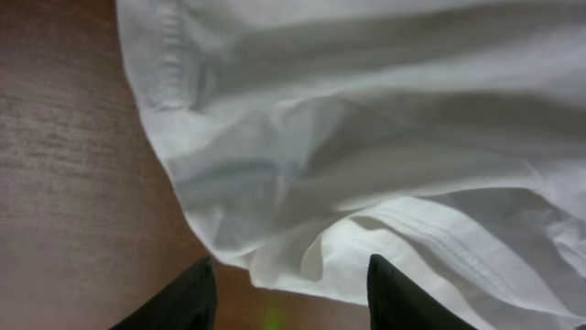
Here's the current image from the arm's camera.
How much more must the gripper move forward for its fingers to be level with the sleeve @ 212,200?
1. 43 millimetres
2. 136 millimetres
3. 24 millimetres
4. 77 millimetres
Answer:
1
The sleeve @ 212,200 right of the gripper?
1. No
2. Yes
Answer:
1
